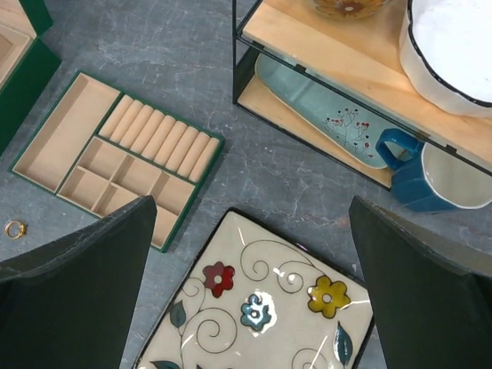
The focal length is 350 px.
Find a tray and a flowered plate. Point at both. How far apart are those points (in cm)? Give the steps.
Tray: pixel (61, 124), depth ≈ 45.1 cm
Flowered plate: pixel (267, 298), depth ≈ 40.2 cm
Gap in the image plane ≈ 33.6 cm
Depth gap = 45.1 - 40.2 = 4.9 cm
Distance = sqrt(gap in the image plane^2 + depth gap^2) = sqrt(33.6^2 + 4.9^2) = 34.0 cm
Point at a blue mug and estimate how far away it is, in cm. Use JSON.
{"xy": [444, 178], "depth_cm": 33.1}
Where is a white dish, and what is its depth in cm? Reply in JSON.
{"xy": [480, 30], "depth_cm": 31.2}
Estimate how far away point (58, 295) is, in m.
0.077
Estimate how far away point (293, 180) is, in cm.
45.0
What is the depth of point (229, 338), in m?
0.389
